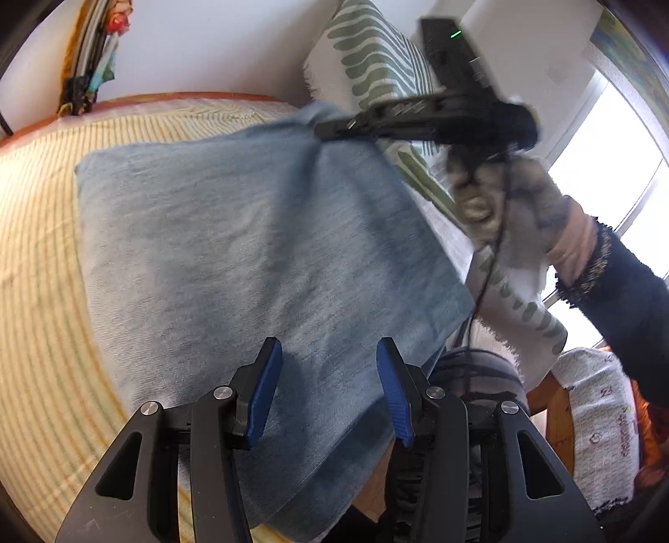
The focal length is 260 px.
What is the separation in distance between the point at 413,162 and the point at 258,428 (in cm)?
58.3

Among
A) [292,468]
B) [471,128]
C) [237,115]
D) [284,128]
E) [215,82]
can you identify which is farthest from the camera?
[215,82]

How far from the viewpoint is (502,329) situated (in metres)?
0.51

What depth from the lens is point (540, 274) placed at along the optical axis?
0.16 meters

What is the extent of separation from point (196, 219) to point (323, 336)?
97 mm

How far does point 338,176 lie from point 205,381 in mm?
167

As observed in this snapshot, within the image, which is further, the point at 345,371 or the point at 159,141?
the point at 159,141

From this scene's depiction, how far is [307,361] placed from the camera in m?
0.12

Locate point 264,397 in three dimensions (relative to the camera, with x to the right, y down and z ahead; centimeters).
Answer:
(-2.2, 4.0, 7.8)

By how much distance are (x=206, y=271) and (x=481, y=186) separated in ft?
0.62

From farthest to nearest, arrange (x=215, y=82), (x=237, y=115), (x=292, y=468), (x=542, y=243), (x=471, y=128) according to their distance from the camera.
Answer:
1. (x=215, y=82)
2. (x=237, y=115)
3. (x=542, y=243)
4. (x=471, y=128)
5. (x=292, y=468)

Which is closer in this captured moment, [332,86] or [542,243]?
[542,243]

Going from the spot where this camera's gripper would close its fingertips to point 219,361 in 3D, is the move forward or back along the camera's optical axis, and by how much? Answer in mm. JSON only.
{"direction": "back", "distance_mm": 28}

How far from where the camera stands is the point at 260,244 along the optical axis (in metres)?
0.14

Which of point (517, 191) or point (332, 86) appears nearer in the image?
point (517, 191)

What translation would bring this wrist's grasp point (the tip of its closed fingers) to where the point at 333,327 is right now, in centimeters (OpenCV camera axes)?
(0.2, -0.9, 0.3)

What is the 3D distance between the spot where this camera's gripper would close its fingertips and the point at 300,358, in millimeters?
18

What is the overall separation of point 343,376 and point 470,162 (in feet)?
0.55

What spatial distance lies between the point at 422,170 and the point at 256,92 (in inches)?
19.37

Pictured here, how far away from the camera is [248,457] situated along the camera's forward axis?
0.08 metres

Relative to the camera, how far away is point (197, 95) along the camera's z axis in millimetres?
392

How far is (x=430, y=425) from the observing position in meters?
0.06

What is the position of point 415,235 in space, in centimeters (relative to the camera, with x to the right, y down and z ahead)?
(6.5, -3.2, 18.5)

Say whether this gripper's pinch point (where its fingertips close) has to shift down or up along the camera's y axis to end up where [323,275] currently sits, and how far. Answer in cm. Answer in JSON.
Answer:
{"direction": "up", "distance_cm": 3.6}

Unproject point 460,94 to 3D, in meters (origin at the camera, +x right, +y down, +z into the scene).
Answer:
(0.078, -0.109, 0.108)

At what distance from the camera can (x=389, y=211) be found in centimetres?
18.7

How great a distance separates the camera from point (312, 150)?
7.62 inches
